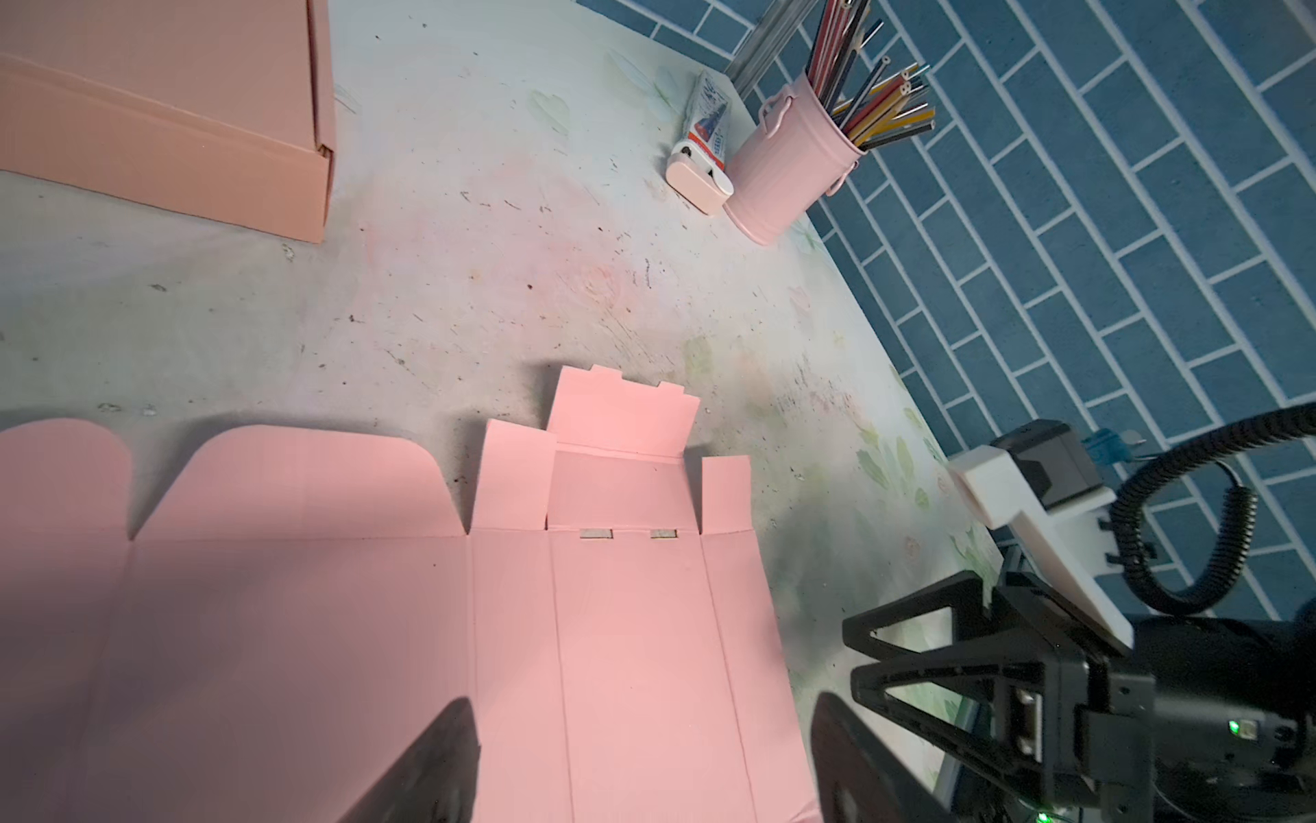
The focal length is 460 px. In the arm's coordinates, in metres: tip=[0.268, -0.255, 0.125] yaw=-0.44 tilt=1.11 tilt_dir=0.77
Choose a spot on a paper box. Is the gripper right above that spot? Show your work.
Paper box: at (166, 104)
Spot straight below the gripper: (455, 730)
Gap right in the image ≈ -0.145 m
Gap up in the image ≈ 0.176 m
Image right, in the arm's axes = (cos(yaw), sin(yaw)) = (cos(-0.44), sin(-0.44)) = (0.905, -0.426)
Image up, in the arm's axes = (-sin(yaw), cos(yaw)) = (0.426, 0.905)
Move = gap right × image right + gap up × image up = -0.145 × (0.905, -0.426) + 0.176 × (0.426, 0.905) = (-0.056, 0.221) m
Target = tip + move = (0.268, -0.255) + (-0.056, 0.221) = (0.212, -0.034) m
Length of the move = √((-0.056)² + 0.221²) = 0.228 m
Lined up (within 0.02 m)? 0.228 ≥ 0.02, so no
